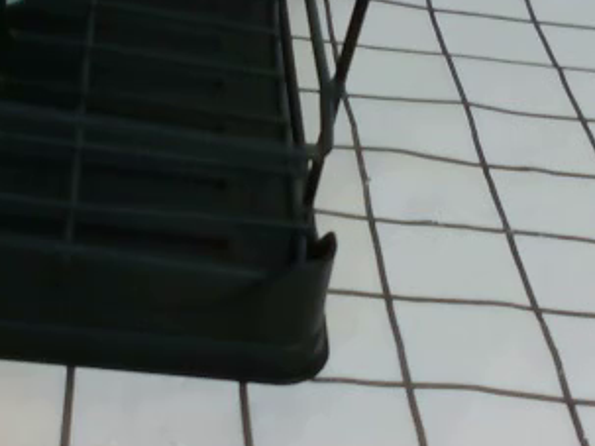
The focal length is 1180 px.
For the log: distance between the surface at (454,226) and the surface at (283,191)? Approximately 69 millimetres
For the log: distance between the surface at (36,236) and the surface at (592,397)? Approximately 182 millimetres
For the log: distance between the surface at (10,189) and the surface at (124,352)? Approximately 74 millimetres
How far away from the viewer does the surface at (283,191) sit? Approximately 408 millimetres
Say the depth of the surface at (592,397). Approximately 383 millimetres
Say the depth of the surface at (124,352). Approximately 342 millimetres
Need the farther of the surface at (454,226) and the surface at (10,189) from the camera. The surface at (454,226)
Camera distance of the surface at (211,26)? Approximately 488 millimetres
